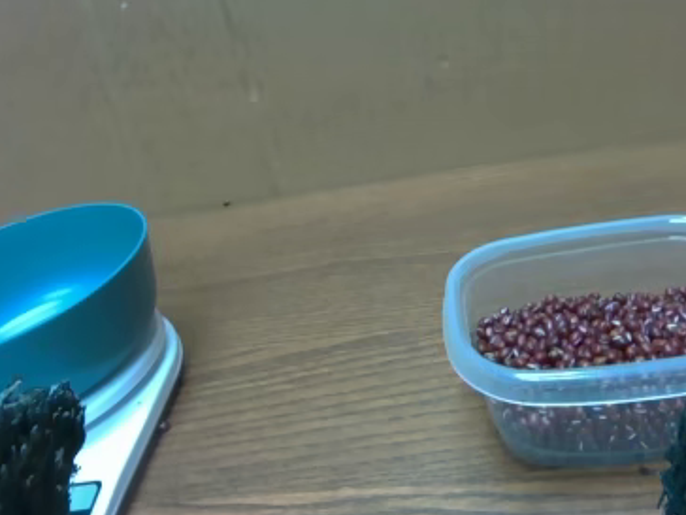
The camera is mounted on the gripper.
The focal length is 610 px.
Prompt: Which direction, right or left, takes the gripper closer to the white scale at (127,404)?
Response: Left

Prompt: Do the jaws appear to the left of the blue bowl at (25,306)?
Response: Nope

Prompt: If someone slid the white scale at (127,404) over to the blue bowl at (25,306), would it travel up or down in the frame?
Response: Up

